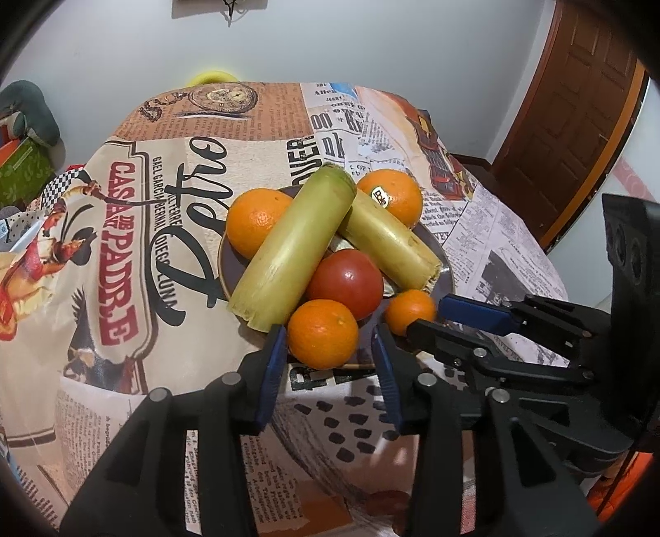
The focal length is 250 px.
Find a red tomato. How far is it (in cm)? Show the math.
Pixel: (347, 276)
Endpoints: (317, 267), (382, 296)
Span in pixels = sqrt((382 - 317)^2 + (296 - 267)^2) = 71 px
Actual span ≈ 4.5 cm
Distance = focal length * actual span / span in pixels = 250 * 4.5 / 71 = 15.8 cm
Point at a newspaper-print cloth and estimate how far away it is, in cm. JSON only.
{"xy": [234, 136], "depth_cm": 31.8}
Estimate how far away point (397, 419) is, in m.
0.07
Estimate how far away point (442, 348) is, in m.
0.12
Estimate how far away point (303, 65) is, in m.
0.92
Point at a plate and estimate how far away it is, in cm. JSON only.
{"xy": [232, 263], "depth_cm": 17.5}
